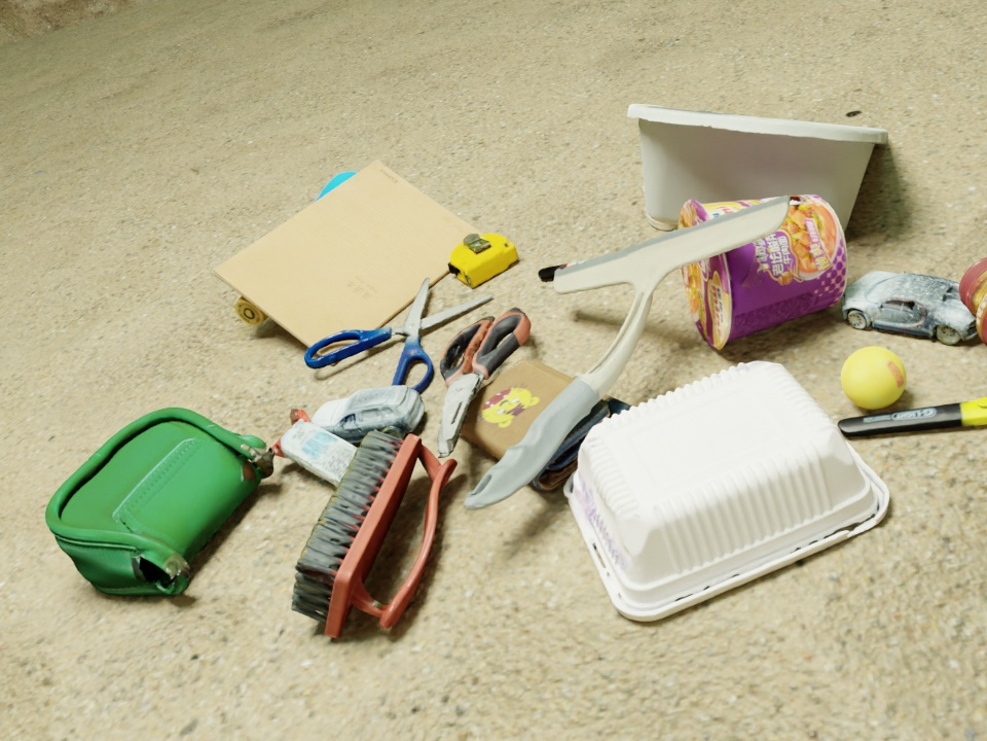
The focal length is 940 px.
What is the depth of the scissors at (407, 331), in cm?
80.8
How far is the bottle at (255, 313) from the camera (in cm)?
94.1
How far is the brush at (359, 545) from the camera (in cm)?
60.3
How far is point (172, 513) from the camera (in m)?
0.632
